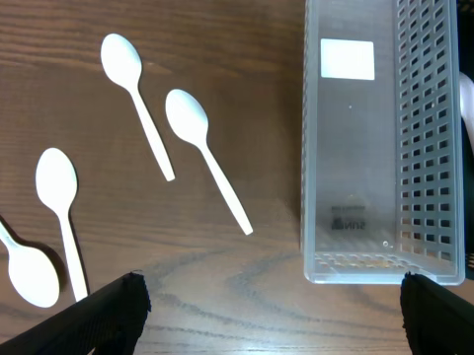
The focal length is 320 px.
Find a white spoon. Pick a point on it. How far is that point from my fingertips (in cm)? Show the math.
Where the fingertips would meet: pixel (268, 291), depth ≈ 9.5 cm
White spoon: pixel (120, 55), depth ≈ 33.2 cm
Forward = object depth - fingertip depth = 33.2 - 9.5 = 23.7 cm
Right of the fingertips ≈ -15.6 cm
Down from the fingertips ≈ -16.1 cm
Total distance = √(forward² + right² + down²) = √(23.7² + (-15.6)² + (-16.1)²) = 32.6 cm
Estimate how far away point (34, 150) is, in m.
0.32
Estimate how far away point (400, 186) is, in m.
0.34
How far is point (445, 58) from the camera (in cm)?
27.1
